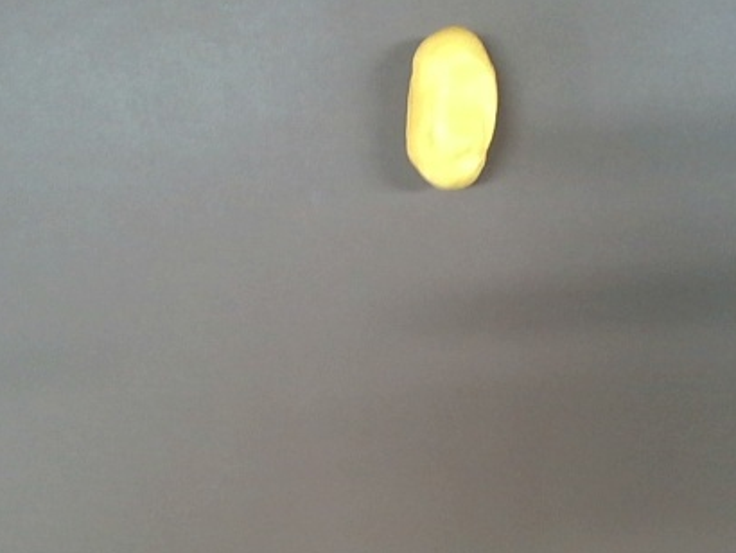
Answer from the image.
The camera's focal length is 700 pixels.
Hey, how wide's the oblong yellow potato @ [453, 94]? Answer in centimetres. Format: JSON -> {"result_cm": 5.1}
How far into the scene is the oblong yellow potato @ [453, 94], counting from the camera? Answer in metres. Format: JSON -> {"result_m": 0.384}
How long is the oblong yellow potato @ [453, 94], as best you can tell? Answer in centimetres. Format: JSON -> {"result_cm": 8.7}
